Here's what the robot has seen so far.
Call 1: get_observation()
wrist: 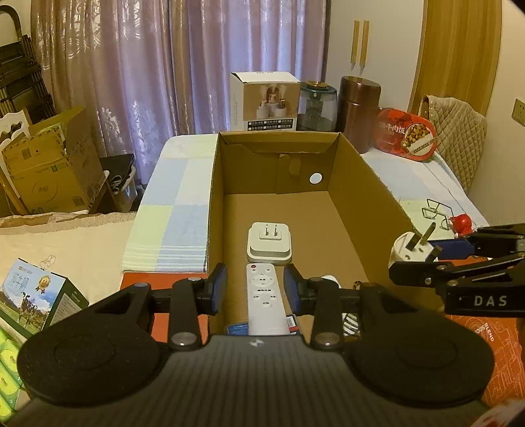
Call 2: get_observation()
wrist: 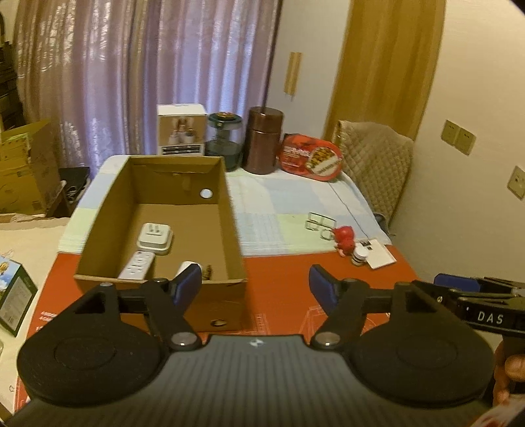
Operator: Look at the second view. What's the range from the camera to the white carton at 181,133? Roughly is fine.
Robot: Around 62 centimetres.
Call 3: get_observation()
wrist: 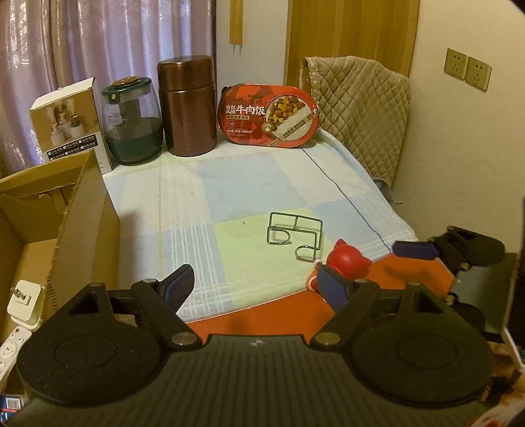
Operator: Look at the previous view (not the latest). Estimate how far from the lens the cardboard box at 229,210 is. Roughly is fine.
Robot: It's roughly 40 centimetres from the lens.
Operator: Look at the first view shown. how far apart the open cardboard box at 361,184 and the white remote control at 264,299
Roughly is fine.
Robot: Roughly 22 centimetres in a straight line.
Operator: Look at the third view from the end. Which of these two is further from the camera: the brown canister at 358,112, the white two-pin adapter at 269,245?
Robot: Looks like the brown canister.
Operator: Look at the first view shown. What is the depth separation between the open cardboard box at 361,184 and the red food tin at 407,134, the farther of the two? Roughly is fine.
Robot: Looks like 24 centimetres.
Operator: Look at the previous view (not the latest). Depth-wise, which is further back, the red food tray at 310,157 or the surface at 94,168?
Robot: I'd go with the surface at 94,168.
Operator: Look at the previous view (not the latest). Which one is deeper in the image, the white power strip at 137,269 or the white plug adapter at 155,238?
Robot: The white plug adapter is further away.
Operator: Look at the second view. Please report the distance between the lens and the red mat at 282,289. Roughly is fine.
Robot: About 42 centimetres.
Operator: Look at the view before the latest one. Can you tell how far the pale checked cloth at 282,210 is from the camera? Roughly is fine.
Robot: Estimated at 62 centimetres.
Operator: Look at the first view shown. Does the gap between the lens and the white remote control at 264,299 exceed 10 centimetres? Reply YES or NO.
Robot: YES.
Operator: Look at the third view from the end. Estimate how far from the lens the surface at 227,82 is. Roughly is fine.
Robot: It's about 131 centimetres away.
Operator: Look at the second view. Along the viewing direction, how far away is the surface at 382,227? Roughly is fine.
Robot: Close to 100 centimetres.
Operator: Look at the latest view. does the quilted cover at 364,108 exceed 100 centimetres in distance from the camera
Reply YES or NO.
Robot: NO.
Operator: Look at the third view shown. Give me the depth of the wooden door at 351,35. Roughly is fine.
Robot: Its depth is about 51 centimetres.
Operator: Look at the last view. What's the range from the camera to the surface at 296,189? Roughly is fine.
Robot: It's about 41 centimetres away.
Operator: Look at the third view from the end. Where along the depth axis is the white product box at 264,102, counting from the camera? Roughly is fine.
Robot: Estimated at 49 centimetres.
